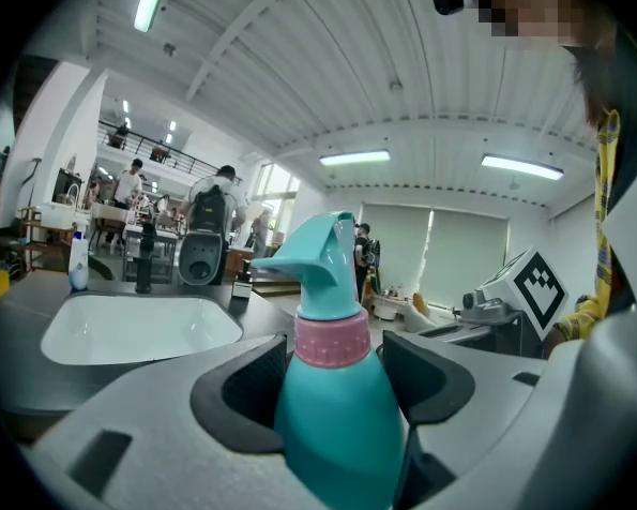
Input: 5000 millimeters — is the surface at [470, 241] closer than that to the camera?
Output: yes
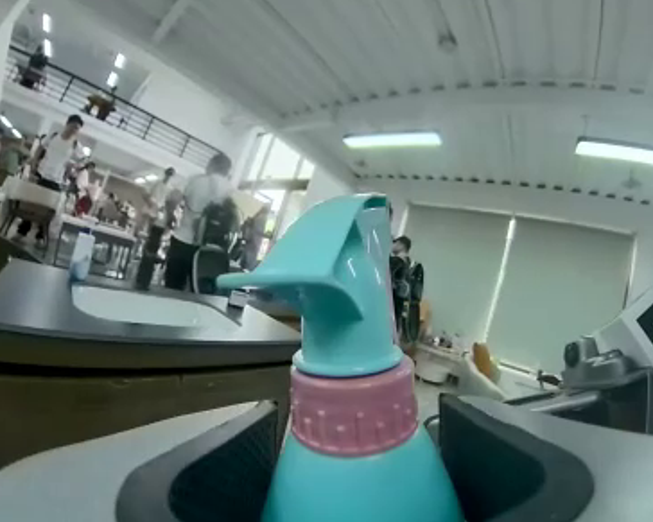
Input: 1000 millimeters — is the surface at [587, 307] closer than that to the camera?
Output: no
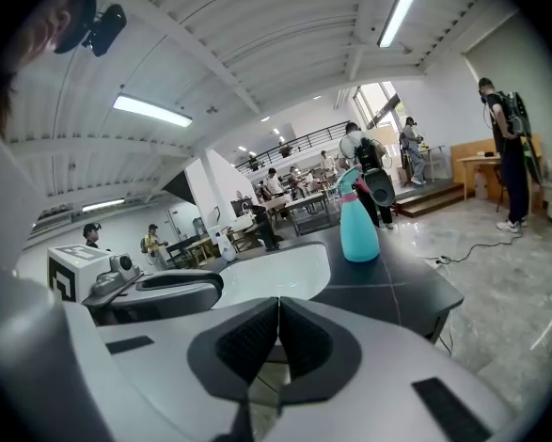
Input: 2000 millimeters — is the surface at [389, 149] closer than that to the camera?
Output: no
